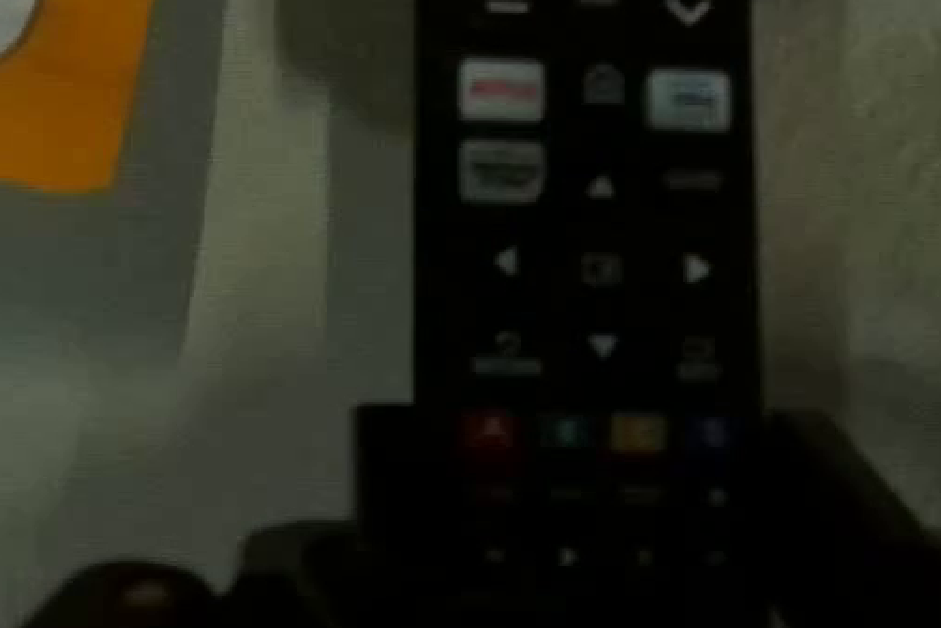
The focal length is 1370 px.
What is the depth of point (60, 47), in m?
0.180
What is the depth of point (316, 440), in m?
0.346
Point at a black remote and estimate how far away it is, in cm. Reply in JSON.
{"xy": [589, 204], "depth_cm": 16.2}
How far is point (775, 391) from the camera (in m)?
0.233
